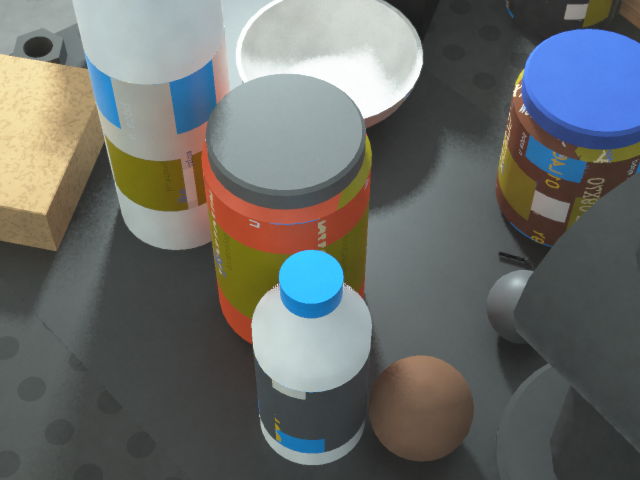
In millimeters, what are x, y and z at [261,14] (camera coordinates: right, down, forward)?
(-40, -153, 792)

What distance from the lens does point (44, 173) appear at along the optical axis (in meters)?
0.714

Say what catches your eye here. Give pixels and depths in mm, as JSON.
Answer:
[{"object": "bowl", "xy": [336, 49], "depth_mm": 819}]

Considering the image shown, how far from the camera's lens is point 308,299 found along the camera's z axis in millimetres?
538

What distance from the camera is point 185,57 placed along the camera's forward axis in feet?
1.963

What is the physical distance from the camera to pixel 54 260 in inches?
28.49

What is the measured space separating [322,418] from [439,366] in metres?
0.070

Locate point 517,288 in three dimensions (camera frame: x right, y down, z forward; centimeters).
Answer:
(11.2, 2.7, 66.2)

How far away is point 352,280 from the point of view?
0.648 metres

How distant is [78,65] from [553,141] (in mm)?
348

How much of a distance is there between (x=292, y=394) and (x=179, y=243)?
17.7cm

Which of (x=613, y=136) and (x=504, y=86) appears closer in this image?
(x=613, y=136)

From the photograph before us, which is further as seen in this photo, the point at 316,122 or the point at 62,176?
the point at 62,176

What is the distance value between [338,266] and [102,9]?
0.172 metres

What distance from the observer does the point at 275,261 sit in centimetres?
60.2

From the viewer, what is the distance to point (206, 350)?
687mm

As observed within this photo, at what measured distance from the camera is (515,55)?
0.825 m
